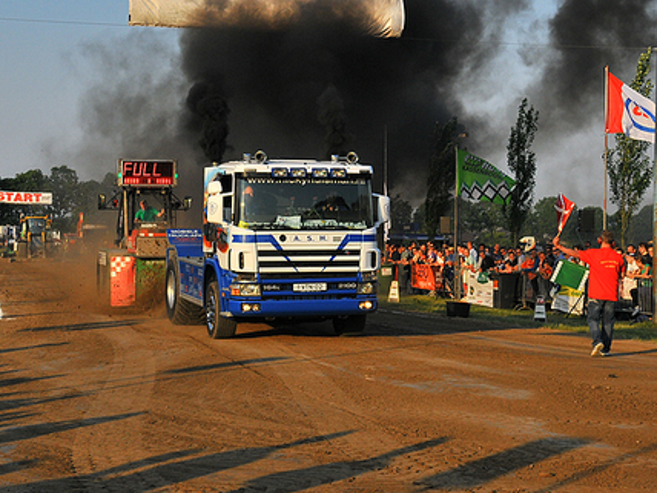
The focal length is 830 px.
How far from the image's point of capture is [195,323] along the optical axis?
664 inches

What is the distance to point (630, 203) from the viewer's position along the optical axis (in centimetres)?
3760

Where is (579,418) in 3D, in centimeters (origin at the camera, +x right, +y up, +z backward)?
(245, -168, -835)

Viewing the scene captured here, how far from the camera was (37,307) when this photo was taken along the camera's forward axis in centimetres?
2084

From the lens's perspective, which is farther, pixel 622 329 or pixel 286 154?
pixel 286 154

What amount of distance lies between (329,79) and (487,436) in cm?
3941

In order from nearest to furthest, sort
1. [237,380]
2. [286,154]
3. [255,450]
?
[255,450] → [237,380] → [286,154]

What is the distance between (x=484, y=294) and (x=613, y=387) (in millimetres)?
12987

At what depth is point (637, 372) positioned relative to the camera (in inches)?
449

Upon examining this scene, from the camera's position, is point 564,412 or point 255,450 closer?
point 255,450

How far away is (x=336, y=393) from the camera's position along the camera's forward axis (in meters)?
9.54

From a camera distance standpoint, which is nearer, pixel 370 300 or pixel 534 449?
pixel 534 449

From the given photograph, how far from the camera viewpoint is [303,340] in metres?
14.6

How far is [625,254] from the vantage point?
74.0 feet

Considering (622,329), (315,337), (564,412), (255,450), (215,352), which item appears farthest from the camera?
(622,329)

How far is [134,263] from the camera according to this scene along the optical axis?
18.5 meters

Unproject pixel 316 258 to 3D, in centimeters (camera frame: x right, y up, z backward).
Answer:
(-19, -20, -1356)

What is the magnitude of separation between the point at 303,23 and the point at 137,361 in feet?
64.6

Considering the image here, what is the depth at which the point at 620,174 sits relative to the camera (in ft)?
124

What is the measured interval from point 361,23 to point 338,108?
42.1 ft

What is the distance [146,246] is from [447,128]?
34820mm

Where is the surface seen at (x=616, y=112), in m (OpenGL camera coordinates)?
(7.03, 3.28, -20.61)

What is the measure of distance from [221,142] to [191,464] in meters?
32.5
